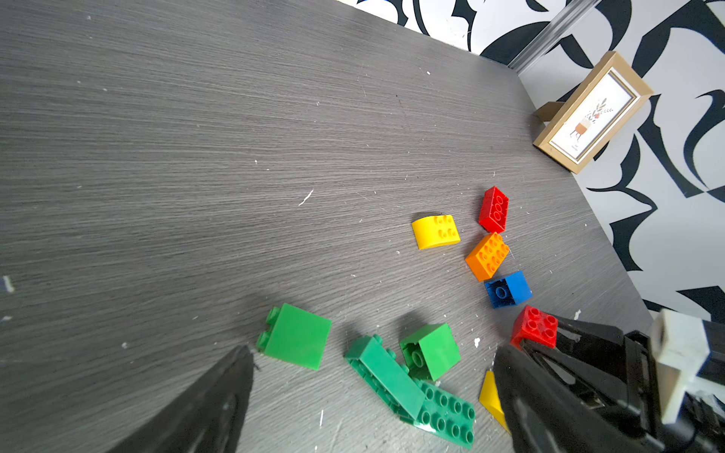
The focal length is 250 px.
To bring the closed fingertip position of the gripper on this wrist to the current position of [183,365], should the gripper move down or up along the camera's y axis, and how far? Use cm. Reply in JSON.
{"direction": "down", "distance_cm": 4.0}

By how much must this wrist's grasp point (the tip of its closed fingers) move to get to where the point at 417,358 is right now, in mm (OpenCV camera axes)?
(45, 70, 136)

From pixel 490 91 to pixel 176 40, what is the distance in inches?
23.39

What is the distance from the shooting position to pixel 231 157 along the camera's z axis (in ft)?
0.768

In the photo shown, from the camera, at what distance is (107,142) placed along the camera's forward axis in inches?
7.58

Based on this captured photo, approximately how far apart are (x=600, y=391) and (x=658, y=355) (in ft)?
0.182

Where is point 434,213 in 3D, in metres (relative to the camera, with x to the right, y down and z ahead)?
(0.087, -0.006, 0.336)

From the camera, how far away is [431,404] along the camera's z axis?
0.214 m

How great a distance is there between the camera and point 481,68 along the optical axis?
2.016ft

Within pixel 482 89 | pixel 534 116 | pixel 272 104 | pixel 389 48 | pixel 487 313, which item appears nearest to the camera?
pixel 272 104

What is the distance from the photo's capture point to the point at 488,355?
0.289 m

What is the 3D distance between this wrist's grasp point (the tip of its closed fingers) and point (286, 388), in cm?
12.9

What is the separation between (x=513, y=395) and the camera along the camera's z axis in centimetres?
8.4

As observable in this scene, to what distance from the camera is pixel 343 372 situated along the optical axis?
0.209 metres

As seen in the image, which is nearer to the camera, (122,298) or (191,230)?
(122,298)

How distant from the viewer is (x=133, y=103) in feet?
0.696

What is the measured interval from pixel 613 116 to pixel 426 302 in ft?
2.129

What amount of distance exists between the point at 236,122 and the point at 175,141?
2.18 inches

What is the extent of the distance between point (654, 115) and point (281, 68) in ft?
2.602

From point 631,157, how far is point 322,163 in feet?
2.466

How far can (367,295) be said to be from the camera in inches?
9.68

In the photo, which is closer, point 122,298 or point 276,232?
point 122,298

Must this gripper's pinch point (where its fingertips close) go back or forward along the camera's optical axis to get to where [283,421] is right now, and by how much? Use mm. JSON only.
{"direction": "forward", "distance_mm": 84}

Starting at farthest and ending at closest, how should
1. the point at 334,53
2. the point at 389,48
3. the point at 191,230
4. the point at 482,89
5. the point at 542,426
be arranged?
the point at 482,89 > the point at 389,48 > the point at 334,53 > the point at 191,230 > the point at 542,426

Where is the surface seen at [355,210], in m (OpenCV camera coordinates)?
(-0.014, -0.008, 0.278)

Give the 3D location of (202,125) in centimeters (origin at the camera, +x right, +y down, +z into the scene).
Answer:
(-15.3, -8.0, 23.3)

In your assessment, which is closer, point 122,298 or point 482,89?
point 122,298
